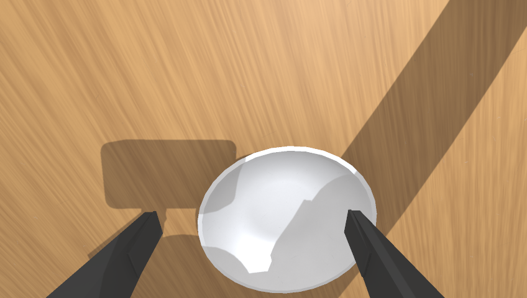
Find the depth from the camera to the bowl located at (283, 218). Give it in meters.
0.183
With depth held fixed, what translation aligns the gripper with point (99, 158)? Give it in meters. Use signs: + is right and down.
-0.115, -0.014
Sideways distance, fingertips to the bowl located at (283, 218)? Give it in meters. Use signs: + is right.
0.023
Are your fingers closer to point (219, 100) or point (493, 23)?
point (219, 100)
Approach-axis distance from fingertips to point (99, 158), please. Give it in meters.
0.047
